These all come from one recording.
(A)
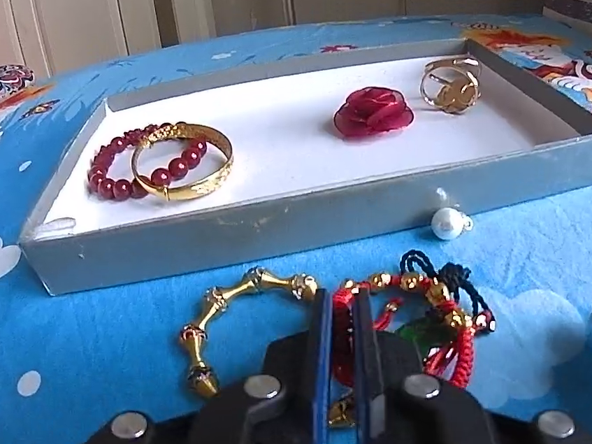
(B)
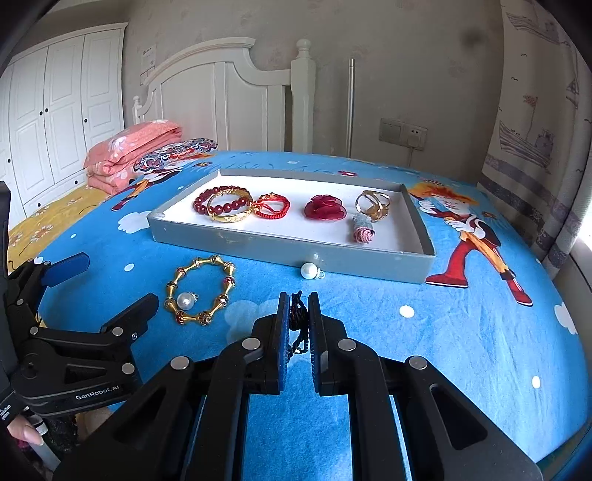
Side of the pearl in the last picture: left.
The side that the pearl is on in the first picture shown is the right.
